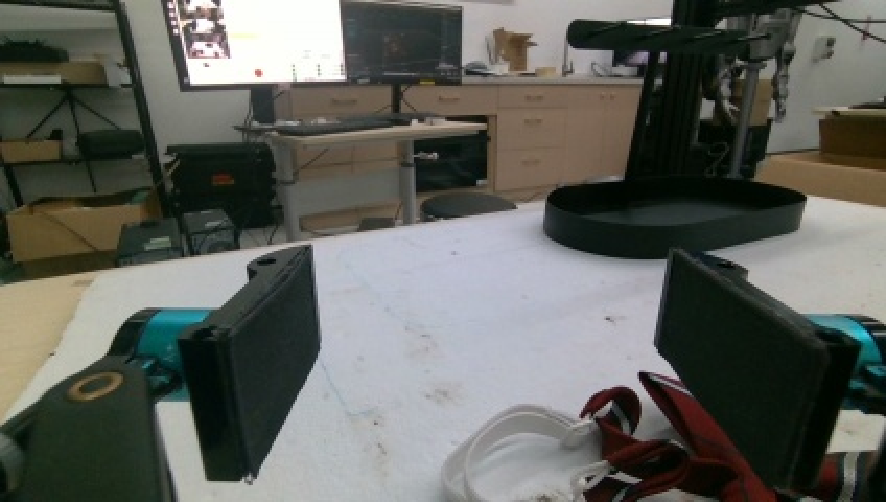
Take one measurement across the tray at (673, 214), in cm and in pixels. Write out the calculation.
True size ≈ 25.8 cm
Edge pixels: (544, 227), (804, 205)
Size in pixels = √((804 - 544)² + (227 - 205)²) = 261 px
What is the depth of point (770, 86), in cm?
347.3
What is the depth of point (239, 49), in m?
1.501
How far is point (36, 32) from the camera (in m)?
2.285
